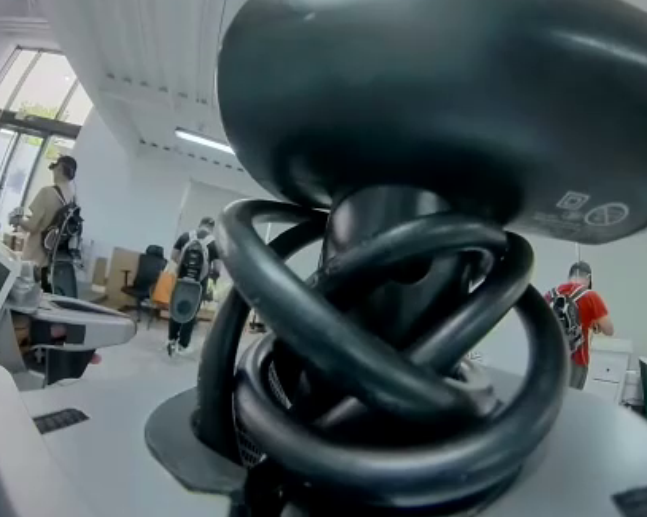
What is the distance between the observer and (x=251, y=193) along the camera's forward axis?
4.47 metres

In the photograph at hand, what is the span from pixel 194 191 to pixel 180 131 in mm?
1852

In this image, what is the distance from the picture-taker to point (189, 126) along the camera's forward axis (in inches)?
112.55

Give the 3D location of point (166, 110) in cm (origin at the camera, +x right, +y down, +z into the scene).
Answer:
(-184.1, -164.3, 219.2)

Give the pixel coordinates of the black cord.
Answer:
[382,344]

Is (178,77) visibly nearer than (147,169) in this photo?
Yes

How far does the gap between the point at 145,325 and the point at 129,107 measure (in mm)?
3114

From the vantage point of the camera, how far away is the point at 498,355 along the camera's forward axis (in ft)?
9.31

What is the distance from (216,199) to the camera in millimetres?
4282

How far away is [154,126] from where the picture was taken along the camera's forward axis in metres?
2.94

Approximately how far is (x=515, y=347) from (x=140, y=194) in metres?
6.38

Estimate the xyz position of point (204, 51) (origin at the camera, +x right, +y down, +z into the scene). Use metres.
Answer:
(-1.074, -1.759, 1.537)

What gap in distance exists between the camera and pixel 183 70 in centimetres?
177.4

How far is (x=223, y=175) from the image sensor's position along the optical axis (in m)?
4.21

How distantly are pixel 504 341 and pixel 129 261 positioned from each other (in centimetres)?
591.2

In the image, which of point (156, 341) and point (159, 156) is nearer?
point (156, 341)

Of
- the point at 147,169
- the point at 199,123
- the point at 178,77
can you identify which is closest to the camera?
the point at 178,77

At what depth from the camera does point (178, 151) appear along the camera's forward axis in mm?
3735
